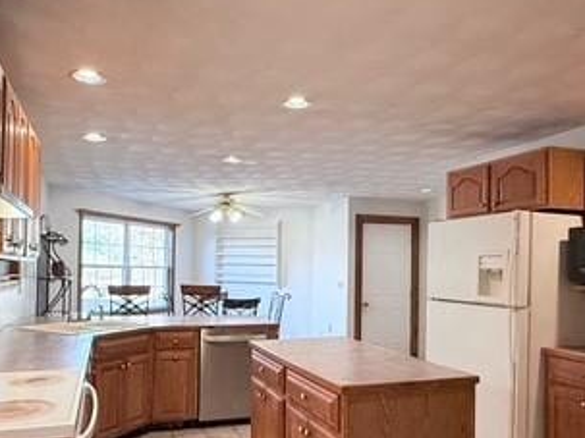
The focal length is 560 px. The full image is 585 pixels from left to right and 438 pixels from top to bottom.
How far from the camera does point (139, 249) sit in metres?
7.77

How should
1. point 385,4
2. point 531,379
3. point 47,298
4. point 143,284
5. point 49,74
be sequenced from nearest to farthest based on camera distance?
point 385,4 < point 49,74 < point 531,379 < point 47,298 < point 143,284

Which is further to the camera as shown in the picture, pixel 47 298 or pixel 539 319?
pixel 47 298

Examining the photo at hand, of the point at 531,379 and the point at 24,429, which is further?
the point at 531,379

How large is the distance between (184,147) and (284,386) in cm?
234

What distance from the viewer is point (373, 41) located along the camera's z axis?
2403 mm

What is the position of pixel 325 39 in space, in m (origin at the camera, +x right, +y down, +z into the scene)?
(0.13, -0.73, 2.39)

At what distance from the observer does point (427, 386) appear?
86.8 inches

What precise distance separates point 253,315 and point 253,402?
104 inches

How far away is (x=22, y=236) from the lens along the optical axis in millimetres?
3220

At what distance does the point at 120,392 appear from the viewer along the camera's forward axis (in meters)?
3.79

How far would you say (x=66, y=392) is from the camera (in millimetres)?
1780

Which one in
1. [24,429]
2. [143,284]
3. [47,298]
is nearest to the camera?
[24,429]

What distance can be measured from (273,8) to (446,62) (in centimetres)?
92

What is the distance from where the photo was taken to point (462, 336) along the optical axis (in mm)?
3650

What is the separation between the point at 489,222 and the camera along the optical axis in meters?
3.51

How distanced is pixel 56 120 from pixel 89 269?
11.8 feet

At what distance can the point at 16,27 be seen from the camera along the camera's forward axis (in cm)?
223

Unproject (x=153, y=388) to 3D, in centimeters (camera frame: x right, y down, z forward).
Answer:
(-107, 131, 415)

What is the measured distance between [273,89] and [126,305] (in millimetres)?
4247

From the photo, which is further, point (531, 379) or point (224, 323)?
point (224, 323)

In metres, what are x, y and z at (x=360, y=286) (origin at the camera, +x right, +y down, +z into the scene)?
(0.82, 0.85, 6.91)

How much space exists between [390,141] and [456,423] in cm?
239
